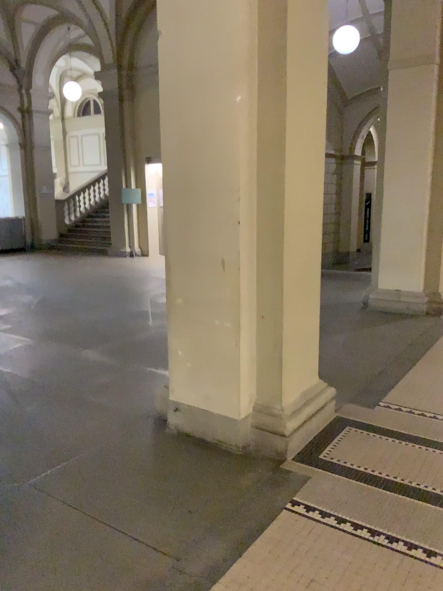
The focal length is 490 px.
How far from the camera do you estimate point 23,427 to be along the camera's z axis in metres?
3.35

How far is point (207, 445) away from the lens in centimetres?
307

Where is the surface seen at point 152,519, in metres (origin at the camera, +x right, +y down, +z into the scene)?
(-0.34, 1.08, 2.37)

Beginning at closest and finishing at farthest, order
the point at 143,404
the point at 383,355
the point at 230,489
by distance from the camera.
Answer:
the point at 230,489
the point at 143,404
the point at 383,355

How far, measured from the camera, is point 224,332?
9.56ft

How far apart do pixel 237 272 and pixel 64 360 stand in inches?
101

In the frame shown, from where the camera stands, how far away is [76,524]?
7.70 ft

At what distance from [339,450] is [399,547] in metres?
0.83

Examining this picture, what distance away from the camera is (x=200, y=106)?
2.77m

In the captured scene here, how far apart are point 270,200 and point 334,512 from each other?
5.52 feet

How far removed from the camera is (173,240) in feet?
9.96

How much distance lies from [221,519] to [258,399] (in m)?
0.88

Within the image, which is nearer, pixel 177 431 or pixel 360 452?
pixel 360 452

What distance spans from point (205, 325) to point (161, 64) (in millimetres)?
1537

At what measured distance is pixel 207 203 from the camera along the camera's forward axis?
2.85m

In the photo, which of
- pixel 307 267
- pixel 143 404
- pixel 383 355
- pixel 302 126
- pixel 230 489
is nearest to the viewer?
pixel 230 489

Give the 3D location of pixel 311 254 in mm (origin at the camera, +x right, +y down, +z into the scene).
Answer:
(556, -248, 3084)

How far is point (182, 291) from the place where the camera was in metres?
3.06

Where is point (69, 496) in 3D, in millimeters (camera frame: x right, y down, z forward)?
(-795, 1051, 2564)

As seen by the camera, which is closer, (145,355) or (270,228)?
(270,228)

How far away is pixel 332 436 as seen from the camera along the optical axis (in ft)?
10.3

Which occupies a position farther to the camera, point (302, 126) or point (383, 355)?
point (383, 355)

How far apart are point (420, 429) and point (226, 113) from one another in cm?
232
